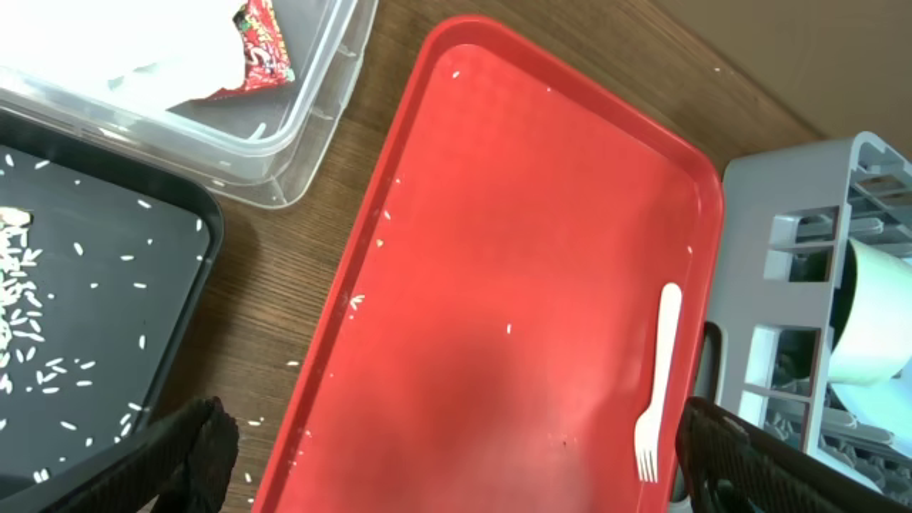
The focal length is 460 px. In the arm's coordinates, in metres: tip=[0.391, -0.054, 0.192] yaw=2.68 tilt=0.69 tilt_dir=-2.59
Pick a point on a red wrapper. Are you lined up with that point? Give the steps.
Red wrapper: pixel (261, 32)
Spot straight below the gripper: (323, 348)
Offset right in the image ~ -0.043 m
Offset up in the image ~ 0.176 m
Image right, in the arm's axes = (cos(yaw), sin(yaw)) = (cos(2.68), sin(2.68)) = (-0.895, 0.445)
Image up, in the arm's axes = (-sin(yaw), cos(yaw)) = (-0.445, -0.895)
Move = offset right * image right + offset up * image up = -0.043 * (-0.895, 0.445) + 0.176 * (-0.445, -0.895) = (-0.040, -0.177) m
New position = tip + move = (0.391, -0.054) + (-0.040, -0.177) = (0.351, -0.231) m
Length of the move = sqrt((-0.040)**2 + (-0.177)**2) = 0.181 m
Lined up (within 0.02 m)? 0.181 >= 0.02, so no
